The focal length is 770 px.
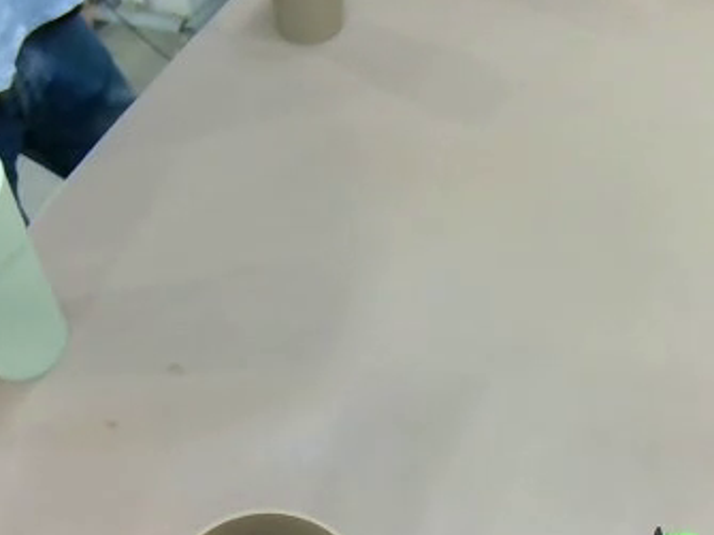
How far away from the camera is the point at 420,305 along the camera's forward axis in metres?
0.544

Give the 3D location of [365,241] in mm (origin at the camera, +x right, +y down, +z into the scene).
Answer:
(6, -19, 582)

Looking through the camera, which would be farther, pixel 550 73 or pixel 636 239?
pixel 550 73

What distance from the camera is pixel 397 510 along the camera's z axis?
17.74 inches

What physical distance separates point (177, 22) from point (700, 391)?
2.150 metres

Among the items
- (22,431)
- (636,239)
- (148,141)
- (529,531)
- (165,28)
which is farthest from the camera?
(165,28)

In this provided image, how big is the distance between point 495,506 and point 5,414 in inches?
13.24

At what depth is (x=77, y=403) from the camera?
0.499m

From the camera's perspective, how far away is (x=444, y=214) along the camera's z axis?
598mm

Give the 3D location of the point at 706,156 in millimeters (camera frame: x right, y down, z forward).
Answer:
(311, -103, 640)

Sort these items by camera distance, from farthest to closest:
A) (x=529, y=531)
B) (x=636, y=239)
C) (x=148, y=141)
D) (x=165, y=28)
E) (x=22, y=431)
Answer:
(x=165, y=28)
(x=148, y=141)
(x=636, y=239)
(x=22, y=431)
(x=529, y=531)

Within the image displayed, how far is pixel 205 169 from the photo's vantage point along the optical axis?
0.635 metres

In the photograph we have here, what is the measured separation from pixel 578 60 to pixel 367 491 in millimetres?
479

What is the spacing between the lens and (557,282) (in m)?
0.555

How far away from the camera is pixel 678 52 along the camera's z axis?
0.735 meters

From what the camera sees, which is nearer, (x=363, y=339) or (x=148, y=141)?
(x=363, y=339)

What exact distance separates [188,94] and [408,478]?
16.44 inches

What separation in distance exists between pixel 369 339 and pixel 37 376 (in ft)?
0.780

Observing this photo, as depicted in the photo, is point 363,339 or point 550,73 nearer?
point 363,339

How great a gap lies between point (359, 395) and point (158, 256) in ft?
0.639

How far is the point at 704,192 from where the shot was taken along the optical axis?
0.611 metres

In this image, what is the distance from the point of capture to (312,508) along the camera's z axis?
0.453 meters

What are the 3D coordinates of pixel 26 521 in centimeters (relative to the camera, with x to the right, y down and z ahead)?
(-21.3, 15.9, 44.7)
